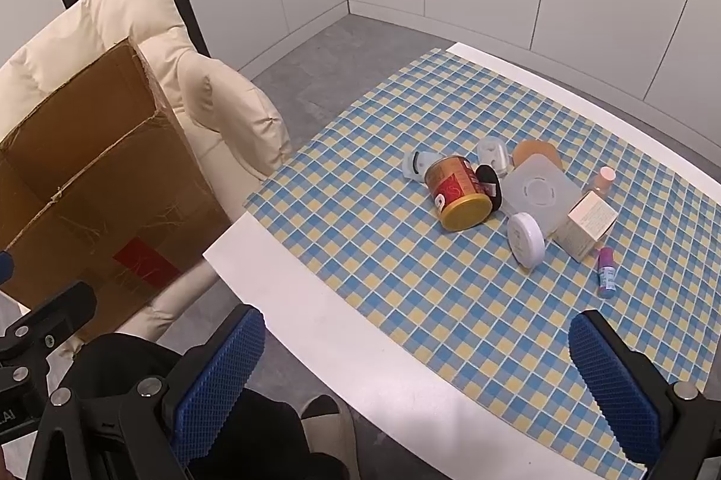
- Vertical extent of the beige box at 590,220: 5.1 cm
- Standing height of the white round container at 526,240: 5.6 cm
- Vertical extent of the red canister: 5.5 cm
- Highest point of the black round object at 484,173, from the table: 4.9 cm
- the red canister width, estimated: 5.0 cm
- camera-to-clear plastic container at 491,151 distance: 44.7 cm
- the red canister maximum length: 7.9 cm
